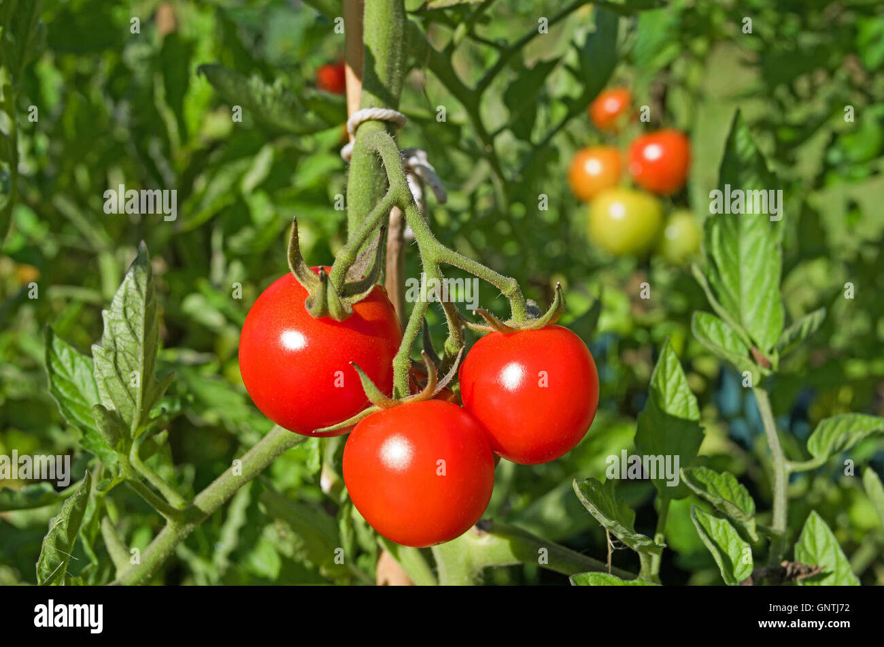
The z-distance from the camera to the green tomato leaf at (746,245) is 45.1cm.
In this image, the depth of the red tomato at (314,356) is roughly 34.0cm.
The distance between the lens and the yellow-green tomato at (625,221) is 86.3cm.
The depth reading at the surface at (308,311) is 34.3cm.
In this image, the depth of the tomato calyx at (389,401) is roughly 34.3cm.
